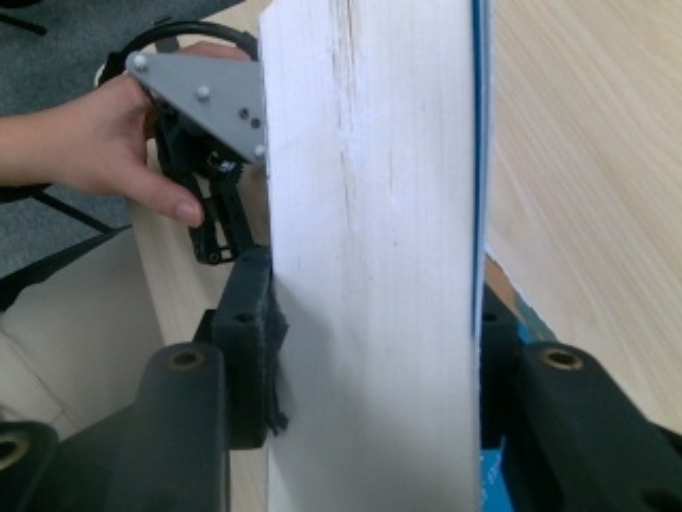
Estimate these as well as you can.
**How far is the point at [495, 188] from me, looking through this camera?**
about 0.331m

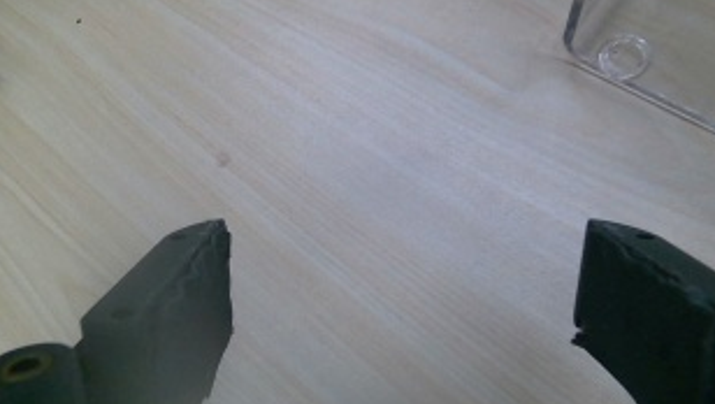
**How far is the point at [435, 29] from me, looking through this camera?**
about 0.189m

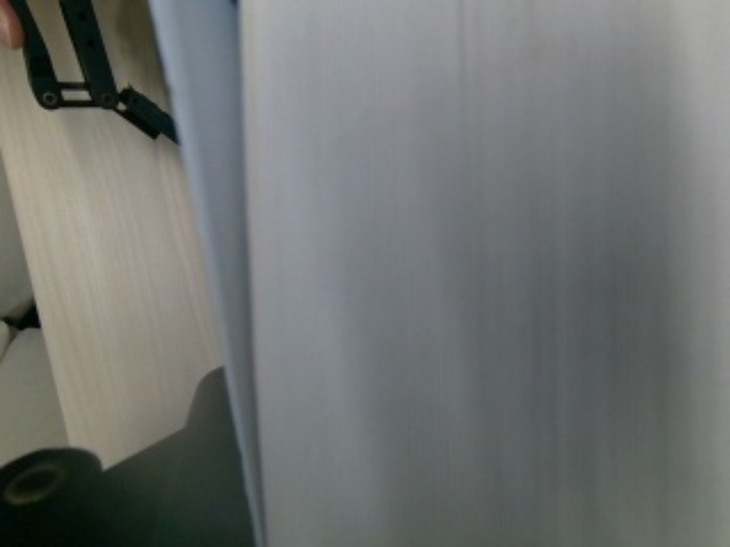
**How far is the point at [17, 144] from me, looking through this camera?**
about 0.270m

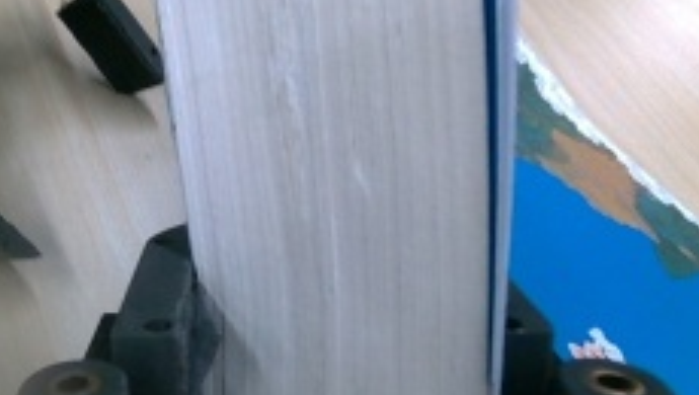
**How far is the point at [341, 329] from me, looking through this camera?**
about 0.081m

